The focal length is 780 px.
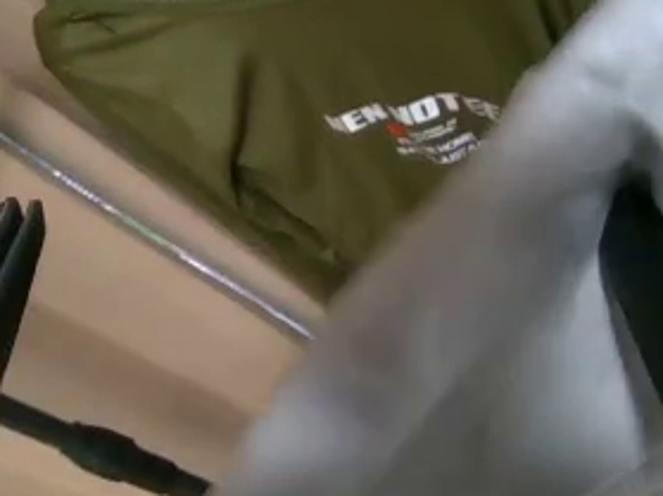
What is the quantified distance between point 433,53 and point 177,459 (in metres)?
0.572

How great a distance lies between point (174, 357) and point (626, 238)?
0.732m

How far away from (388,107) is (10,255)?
0.397 meters

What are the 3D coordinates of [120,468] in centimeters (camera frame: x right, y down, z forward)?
(-14.7, 15.3, 52.4)

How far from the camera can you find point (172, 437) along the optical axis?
0.842 m

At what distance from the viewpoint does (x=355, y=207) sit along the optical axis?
2.223 feet

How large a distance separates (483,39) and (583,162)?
0.976ft

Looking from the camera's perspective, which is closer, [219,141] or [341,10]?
[341,10]

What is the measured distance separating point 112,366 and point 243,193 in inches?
9.95

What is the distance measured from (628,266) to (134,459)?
45.3 centimetres

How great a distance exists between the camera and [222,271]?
2.547ft

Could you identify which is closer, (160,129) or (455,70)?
(455,70)

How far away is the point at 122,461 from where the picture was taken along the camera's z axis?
0.525m

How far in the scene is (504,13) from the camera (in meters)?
0.403

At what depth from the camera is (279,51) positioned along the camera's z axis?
1.618 feet

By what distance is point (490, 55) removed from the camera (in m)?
0.434

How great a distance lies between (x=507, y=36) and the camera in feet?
1.370

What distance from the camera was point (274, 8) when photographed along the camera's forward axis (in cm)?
45.7

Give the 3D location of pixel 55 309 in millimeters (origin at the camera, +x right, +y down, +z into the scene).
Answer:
(-271, 60, 739)

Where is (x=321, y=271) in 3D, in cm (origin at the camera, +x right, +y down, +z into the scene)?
(-1.3, 2.5, 81.7)
